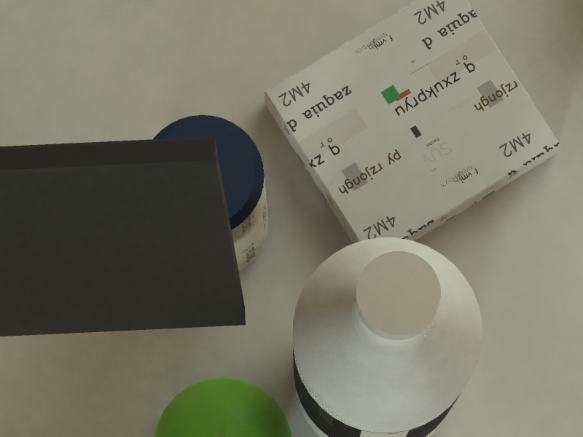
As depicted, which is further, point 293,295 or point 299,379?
point 293,295

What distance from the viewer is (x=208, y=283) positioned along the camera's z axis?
0.950 meters

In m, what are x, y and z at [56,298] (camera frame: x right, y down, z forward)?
(-0.091, 0.031, 0.972)

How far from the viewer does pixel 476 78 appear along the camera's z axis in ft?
3.868

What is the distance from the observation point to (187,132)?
42.02 inches

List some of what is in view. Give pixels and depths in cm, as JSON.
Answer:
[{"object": "bottle", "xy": [384, 340], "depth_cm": 91.2}]

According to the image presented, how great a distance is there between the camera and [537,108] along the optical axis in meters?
1.177

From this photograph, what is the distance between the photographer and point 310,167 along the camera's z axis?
117.8cm

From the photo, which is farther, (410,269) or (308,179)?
(308,179)

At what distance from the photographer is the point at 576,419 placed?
118.1 cm

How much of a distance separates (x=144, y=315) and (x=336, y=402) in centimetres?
9.6

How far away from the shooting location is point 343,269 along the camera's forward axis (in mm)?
981

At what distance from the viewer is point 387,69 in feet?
3.871

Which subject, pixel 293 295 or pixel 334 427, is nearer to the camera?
pixel 334 427

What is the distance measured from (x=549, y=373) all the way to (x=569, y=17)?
0.173 meters

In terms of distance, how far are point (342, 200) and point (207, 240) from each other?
12.92 inches

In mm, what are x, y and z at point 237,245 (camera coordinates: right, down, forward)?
(-24, 12, 1114)

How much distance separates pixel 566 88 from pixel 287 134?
0.137 m
